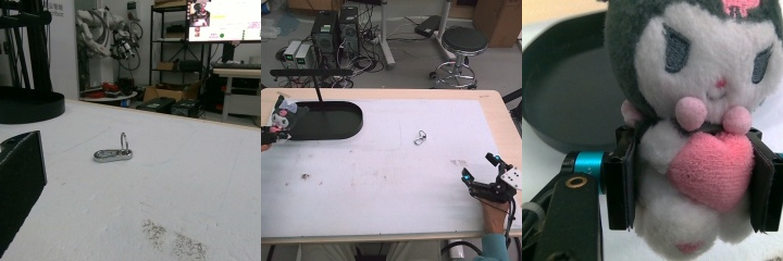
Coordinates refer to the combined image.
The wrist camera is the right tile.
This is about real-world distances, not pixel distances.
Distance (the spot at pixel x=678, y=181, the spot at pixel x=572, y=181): 29 mm
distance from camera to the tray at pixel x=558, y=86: 234 mm
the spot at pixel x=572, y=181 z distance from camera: 65 mm
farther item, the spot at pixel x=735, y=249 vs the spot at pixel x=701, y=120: the spot at pixel x=735, y=249
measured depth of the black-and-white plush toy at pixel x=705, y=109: 62 mm
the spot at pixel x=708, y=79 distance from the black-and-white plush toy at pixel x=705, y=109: 8 mm
